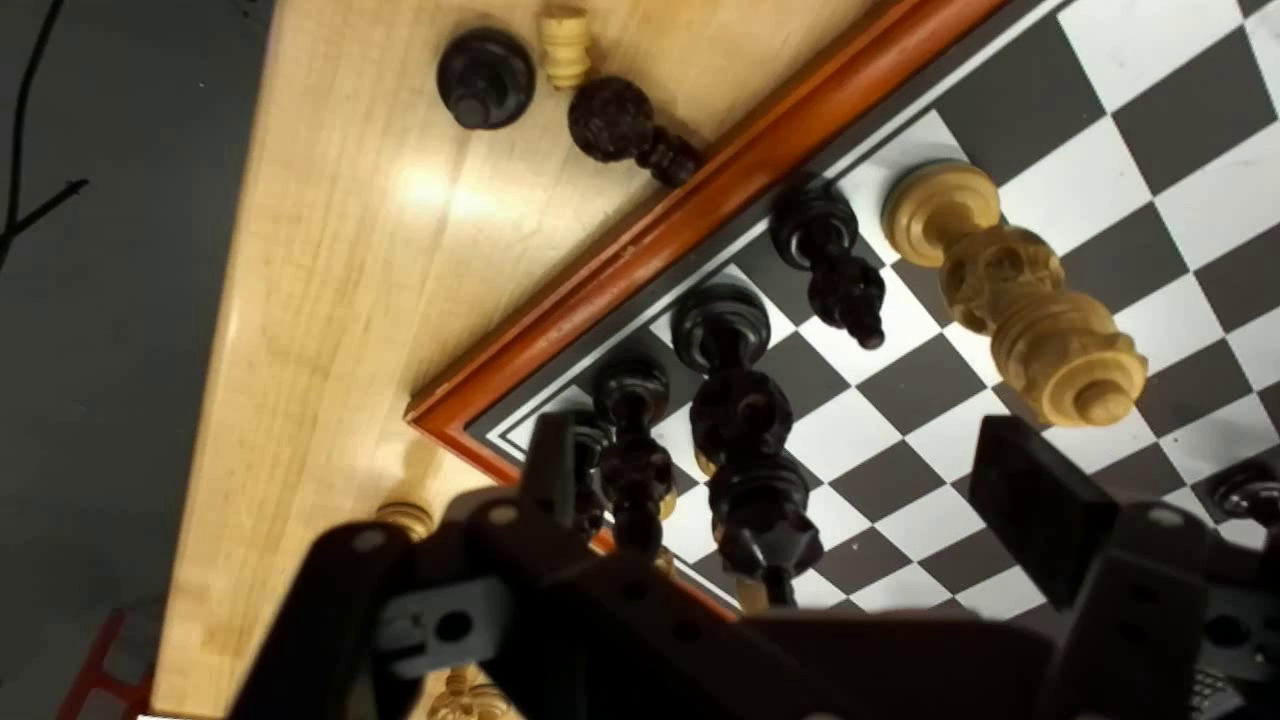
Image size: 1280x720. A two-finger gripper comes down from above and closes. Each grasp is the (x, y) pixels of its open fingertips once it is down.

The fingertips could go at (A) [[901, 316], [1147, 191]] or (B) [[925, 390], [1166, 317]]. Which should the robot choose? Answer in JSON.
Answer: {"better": "B", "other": "slips"}

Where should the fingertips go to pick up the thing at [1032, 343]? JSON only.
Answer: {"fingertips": [[924, 397], [1170, 246]]}

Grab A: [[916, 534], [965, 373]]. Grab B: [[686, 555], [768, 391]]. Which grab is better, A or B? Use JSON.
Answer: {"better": "B", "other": "misses"}

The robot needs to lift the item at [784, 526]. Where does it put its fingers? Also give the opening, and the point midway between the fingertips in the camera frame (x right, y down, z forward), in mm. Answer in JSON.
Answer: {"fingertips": [[672, 529], [823, 422]], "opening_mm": 56, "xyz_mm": [28, 33, 204]}

